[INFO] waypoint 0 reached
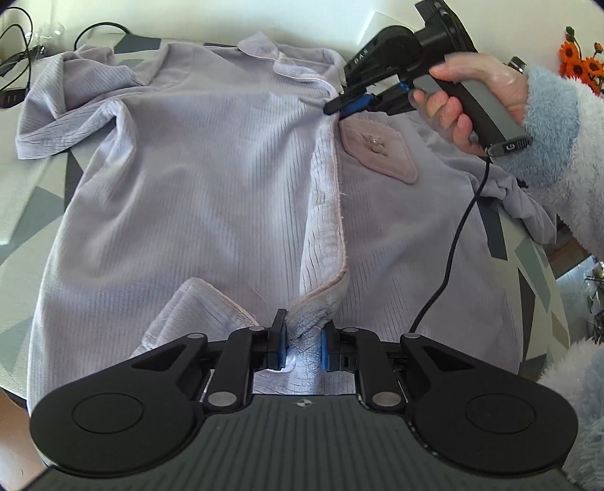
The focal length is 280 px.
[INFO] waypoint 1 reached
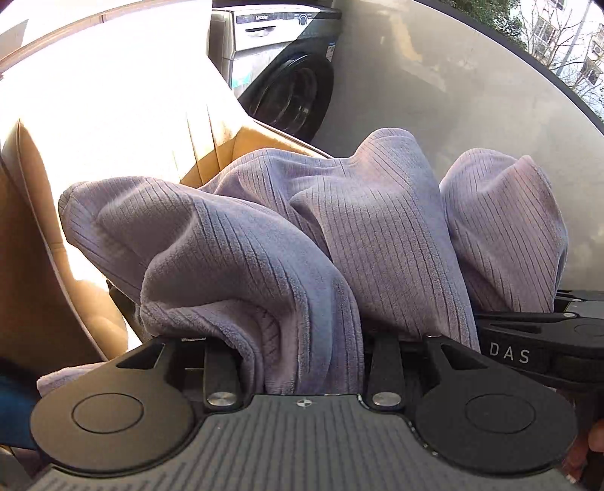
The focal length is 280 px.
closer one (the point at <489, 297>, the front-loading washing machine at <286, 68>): the point at <489, 297>
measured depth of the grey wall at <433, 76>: 85.4cm
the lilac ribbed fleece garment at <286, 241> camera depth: 9.3cm
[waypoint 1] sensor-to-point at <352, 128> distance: 118.4cm
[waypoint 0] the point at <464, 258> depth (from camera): 28.2cm
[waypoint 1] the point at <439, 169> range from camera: 107.9cm
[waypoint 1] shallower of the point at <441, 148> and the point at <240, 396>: the point at <240, 396>
